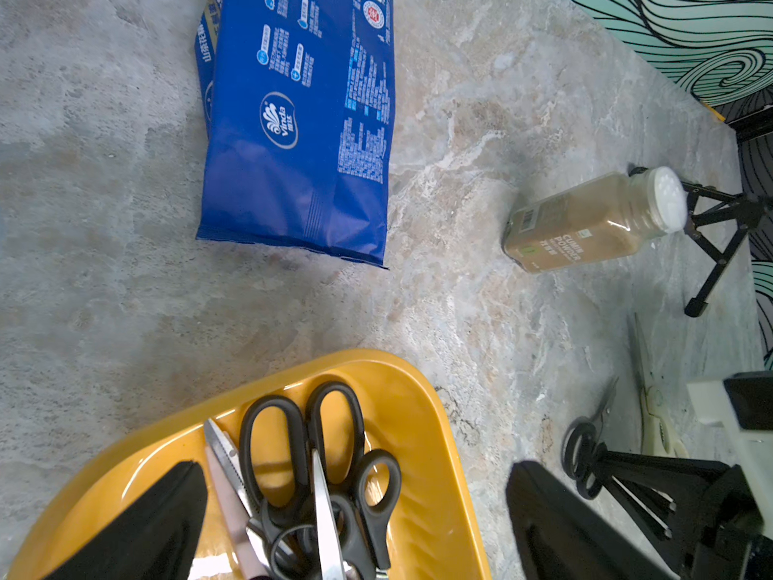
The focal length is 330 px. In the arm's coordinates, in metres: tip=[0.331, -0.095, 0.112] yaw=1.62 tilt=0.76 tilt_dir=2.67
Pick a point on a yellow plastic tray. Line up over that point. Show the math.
Yellow plastic tray: at (436, 548)
Where the gripper would land: (279, 418)
Offset right in the image ≈ 0.083 m
Offset up in the image ≈ -0.066 m
Image right, in the arm's axes = (cos(yaw), sin(yaw)) = (cos(1.62), sin(1.62)) = (-0.049, 0.999)
Image up, in the arm's axes = (-sin(yaw), cos(yaw)) = (-0.999, -0.049)
Move = offset right × image right + offset up × image up = 0.083 × (-0.049, 0.999) + (-0.066) × (-0.999, -0.049) = (0.062, 0.086) m
Goal = tip + move = (0.331, -0.095) + (0.062, 0.086) = (0.393, -0.009) m
Distance to move = √(0.062² + 0.086²) = 0.106 m
Lined up before the move (within 0.02 m)? 0.106 ≥ 0.02, so no
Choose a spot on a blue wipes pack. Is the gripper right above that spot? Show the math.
Blue wipes pack: at (295, 58)
Where the gripper would land: (279, 418)
Offset right in the image ≈ -0.006 m (as if seen from straight overhead; perspective puts the point's pixel right of the landing spot)
Offset up in the image ≈ 0.182 m
Image right, in the arm's axes = (cos(yaw), sin(yaw)) = (cos(1.62), sin(1.62)) = (-0.049, 0.999)
Image up, in the arm's axes = (-sin(yaw), cos(yaw)) = (-0.999, -0.049)
Move = offset right × image right + offset up × image up = -0.006 × (-0.049, 0.999) + 0.182 × (-0.999, -0.049) = (-0.182, -0.015) m
Goal = tip + move = (0.331, -0.095) + (-0.182, -0.015) = (0.149, -0.110) m
Distance to move = √((-0.182)² + (-0.015)²) = 0.183 m
Lined up (within 0.02 m)? 0.183 ≥ 0.02, so no
